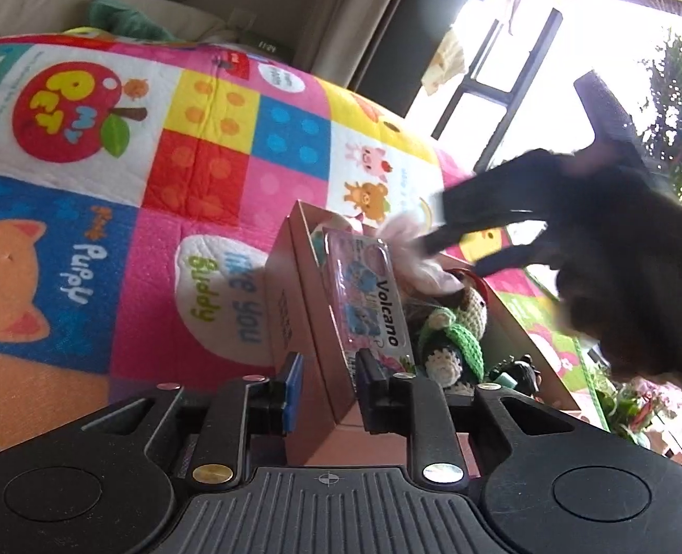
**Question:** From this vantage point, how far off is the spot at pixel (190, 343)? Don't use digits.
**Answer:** Twenty-two centimetres

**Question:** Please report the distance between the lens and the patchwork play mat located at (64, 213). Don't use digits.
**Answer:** Twenty-five centimetres

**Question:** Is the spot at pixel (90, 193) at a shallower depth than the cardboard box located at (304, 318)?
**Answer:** No

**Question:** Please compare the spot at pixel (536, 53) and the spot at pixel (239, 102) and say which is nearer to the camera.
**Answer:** The spot at pixel (239, 102)

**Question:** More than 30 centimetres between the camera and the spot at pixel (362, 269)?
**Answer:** No

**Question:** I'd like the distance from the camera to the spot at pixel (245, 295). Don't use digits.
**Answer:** Twenty-nine centimetres

